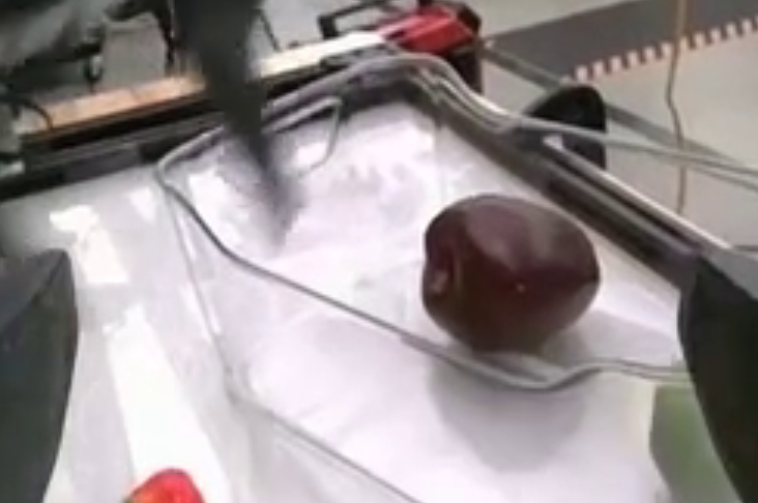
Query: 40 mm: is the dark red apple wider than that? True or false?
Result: true
